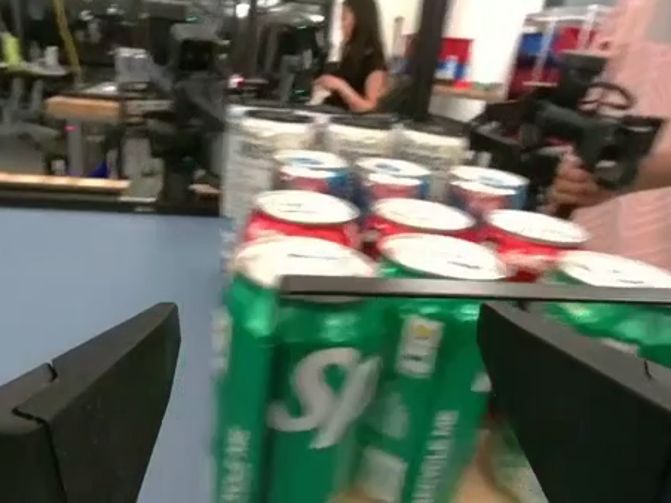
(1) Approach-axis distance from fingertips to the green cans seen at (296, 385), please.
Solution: 3.7 centimetres.
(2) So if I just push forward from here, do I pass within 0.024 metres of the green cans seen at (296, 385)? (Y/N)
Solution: N
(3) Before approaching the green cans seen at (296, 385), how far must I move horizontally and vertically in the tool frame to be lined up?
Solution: Left by 0.7 centimetres; down by 4.4 centimetres.
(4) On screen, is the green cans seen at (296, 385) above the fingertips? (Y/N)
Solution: N.
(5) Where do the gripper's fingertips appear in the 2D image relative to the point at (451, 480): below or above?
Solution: Above.
